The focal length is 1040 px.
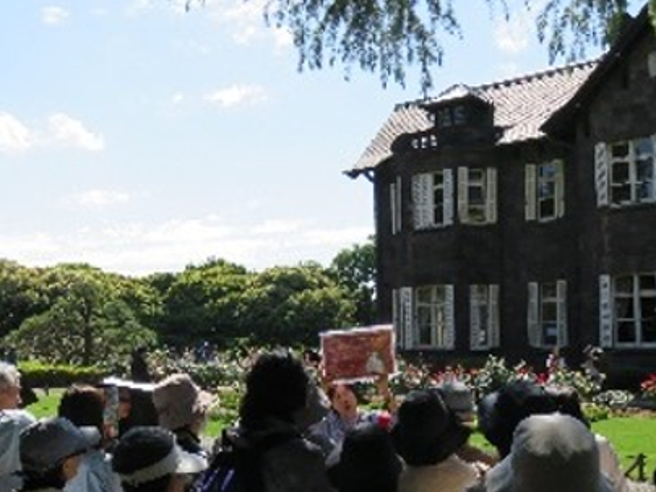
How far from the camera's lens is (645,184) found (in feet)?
82.0

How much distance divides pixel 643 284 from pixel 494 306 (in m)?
4.42

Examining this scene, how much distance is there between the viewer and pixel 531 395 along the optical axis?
4.02 metres

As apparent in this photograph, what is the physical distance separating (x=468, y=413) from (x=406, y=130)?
2723 centimetres

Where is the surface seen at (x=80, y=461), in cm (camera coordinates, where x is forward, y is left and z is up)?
(439, 106, -92)

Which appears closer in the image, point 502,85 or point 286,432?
point 286,432

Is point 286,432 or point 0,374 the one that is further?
point 0,374

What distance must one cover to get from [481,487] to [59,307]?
3848 centimetres

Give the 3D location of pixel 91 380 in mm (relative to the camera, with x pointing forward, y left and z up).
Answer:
(33511, 7664, -4374)

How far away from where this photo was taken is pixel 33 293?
5265 cm

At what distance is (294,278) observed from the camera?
2104 inches

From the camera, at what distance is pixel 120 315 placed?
136 ft

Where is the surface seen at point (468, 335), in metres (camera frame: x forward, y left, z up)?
(28.06, -3.82, -2.43)

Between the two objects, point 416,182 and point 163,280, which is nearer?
point 416,182

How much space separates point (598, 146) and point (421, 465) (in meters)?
22.5

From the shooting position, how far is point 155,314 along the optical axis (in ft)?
175

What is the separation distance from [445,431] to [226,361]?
26915 millimetres

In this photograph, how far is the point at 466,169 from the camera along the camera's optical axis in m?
28.5

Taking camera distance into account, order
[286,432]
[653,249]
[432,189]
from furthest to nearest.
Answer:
1. [432,189]
2. [653,249]
3. [286,432]

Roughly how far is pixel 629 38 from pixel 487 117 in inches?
192

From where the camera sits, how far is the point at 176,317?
174ft

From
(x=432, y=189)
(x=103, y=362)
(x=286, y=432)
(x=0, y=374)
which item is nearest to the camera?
(x=286, y=432)

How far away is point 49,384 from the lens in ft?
112
